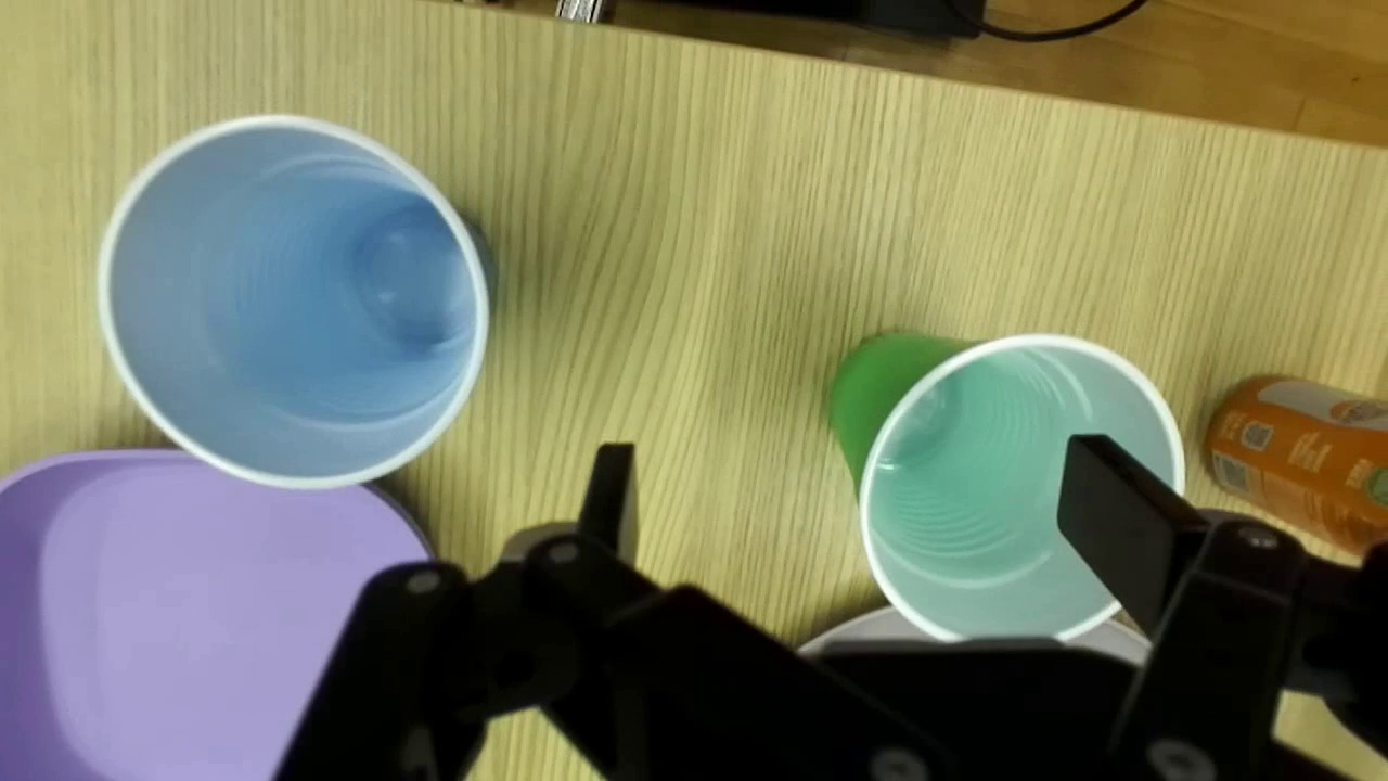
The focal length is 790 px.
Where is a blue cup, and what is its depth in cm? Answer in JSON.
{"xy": [294, 304], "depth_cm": 26.9}
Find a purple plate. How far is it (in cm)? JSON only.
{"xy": [207, 618], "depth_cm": 33.6}
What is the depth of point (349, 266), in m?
0.30
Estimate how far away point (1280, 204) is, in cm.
32.5
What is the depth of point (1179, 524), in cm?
12.6
